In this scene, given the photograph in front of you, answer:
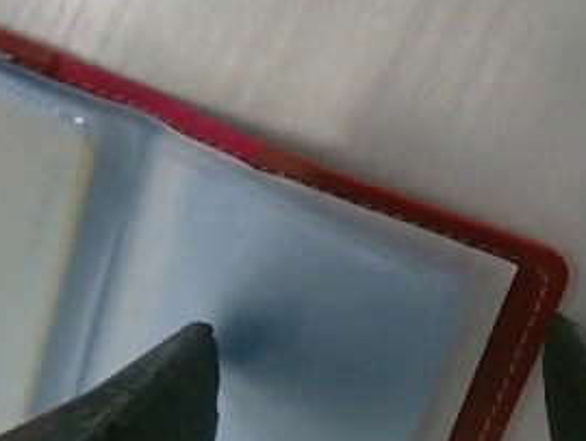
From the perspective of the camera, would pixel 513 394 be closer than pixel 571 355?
No

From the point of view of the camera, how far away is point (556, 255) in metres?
0.143

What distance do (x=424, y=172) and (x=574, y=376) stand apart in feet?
0.144

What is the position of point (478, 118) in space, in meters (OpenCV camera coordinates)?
(0.032, -0.017, 0.143)

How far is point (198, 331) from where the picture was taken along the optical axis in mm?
143

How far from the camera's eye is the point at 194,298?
0.156 meters

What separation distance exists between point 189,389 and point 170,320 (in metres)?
0.031

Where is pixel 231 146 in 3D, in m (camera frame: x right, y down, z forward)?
(-0.011, -0.013, 0.156)

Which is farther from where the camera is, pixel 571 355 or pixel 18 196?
pixel 18 196

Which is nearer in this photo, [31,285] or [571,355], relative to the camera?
[571,355]

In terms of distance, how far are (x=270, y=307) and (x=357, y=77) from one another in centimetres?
4.3

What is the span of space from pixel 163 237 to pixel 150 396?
49 millimetres

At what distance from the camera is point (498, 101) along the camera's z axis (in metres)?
0.142

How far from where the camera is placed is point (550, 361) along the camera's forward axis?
143mm

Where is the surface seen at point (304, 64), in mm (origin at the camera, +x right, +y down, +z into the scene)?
(2, -27, 151)

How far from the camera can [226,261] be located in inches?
6.03

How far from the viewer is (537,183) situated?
0.142 metres

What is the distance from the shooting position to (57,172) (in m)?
0.160

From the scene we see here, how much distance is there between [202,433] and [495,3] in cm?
8.5

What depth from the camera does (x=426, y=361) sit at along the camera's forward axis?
150 mm

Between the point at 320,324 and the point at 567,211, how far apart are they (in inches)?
1.86
